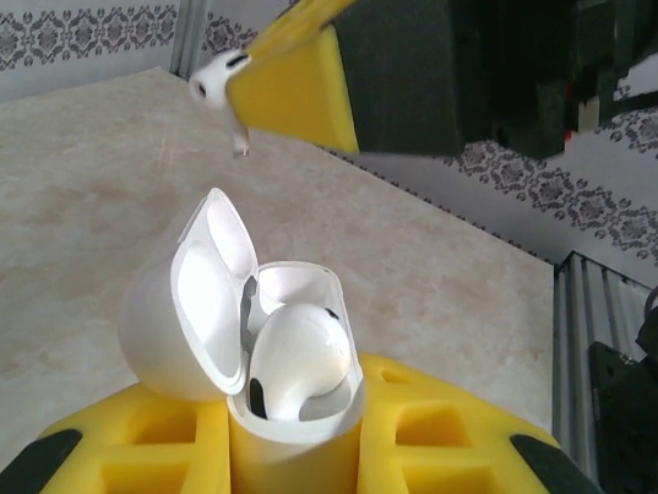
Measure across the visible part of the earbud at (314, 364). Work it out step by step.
Real size ~ 1.5 cm
Edge pixels: (252, 358), (349, 368)
Size in the image = sqrt((349 - 252)**2 + (368 - 358)**2) = 98 px
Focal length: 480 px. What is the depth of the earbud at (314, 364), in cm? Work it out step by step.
Distance from the camera = focal length * real size / size in the image = 480 * 1.5 / 98 = 7.3 cm
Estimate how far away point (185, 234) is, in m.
0.079
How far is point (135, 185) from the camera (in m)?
0.541
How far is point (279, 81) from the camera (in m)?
0.134
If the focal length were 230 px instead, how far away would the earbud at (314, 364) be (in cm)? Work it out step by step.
Distance from the camera = focal length * real size / size in the image = 230 * 1.5 / 98 = 3.5 cm
